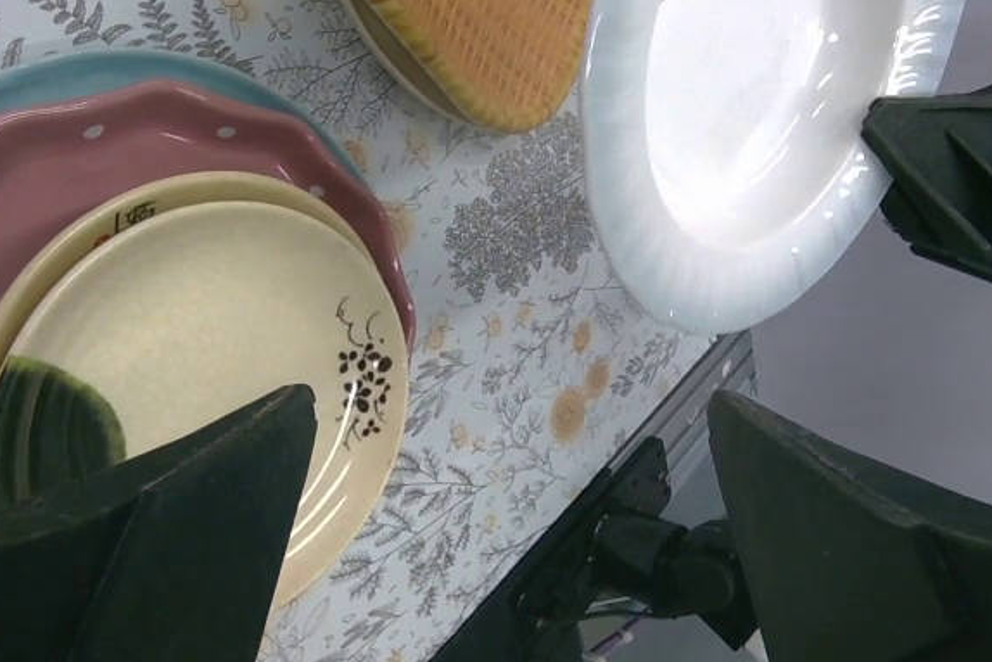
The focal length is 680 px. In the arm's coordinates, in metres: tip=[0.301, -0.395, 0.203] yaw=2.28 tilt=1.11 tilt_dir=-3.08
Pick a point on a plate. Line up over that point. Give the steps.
Plate: at (211, 306)
Where the gripper would land: (211, 352)
Offset right in the image ≈ 0.000 m
Offset up in the image ≈ 0.016 m
Image right, in the arm's axes = (cos(yaw), sin(yaw)) = (cos(2.28), sin(2.28)) = (-0.651, 0.759)
Image up, in the arm's axes = (-sin(yaw), cos(yaw)) = (-0.759, -0.651)
Move = offset right × image right + offset up × image up = 0.000 × (-0.651, 0.759) + 0.016 × (-0.759, -0.651) = (-0.012, -0.010) m
New position = tip + move = (0.301, -0.395) + (-0.012, -0.010) = (0.289, -0.405) m
Length of the move = √((-0.012)² + (-0.010)²) = 0.016 m
Already lined up (within 0.02 m)? 0.016 < 0.02, so yes
